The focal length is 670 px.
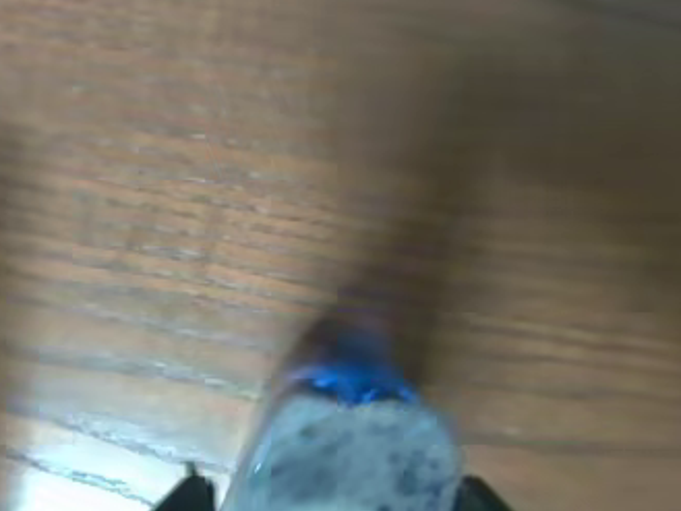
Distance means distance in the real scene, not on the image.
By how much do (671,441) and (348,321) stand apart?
4.46 inches

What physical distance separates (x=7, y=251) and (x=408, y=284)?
0.128 m

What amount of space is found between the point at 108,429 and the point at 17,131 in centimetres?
9.8

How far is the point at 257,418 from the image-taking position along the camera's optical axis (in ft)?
0.693

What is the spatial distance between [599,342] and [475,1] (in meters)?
0.118

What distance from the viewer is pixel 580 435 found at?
8.54 inches

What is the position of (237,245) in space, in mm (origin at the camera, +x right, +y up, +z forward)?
(-33, 3, 214)

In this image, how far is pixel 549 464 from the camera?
0.216m

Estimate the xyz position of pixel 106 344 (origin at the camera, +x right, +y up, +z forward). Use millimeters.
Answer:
(-74, -28, 210)

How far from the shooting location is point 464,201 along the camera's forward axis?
8.59 inches

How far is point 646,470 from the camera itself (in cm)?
21.7

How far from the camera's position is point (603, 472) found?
21.7 centimetres

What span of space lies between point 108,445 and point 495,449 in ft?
0.406

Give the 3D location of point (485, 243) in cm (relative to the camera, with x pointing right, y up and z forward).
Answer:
(4.7, 0.4, 21.8)

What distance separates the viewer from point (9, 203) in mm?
210

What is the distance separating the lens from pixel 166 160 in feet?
0.701

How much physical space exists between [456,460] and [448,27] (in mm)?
140

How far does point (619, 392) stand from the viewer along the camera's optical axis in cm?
21.8
